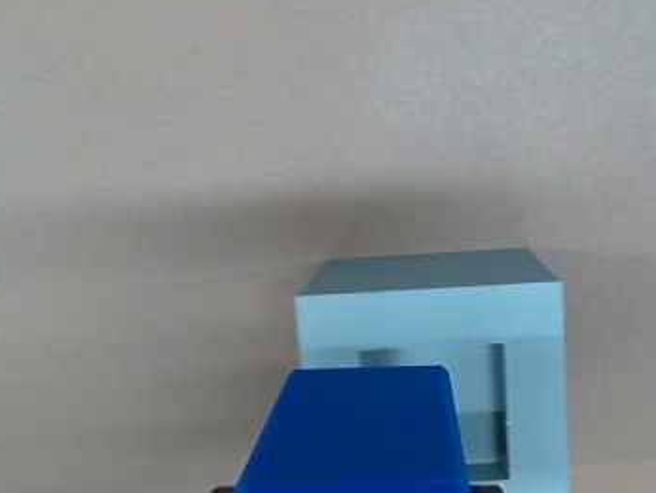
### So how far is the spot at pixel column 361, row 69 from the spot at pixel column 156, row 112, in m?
0.091 meters

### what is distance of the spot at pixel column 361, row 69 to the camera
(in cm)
31.3 centimeters

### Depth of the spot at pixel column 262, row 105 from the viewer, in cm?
32.1 centimeters

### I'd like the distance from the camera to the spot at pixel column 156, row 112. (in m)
0.328 meters

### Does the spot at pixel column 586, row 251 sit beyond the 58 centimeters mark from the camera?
No

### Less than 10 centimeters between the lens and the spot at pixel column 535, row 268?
No

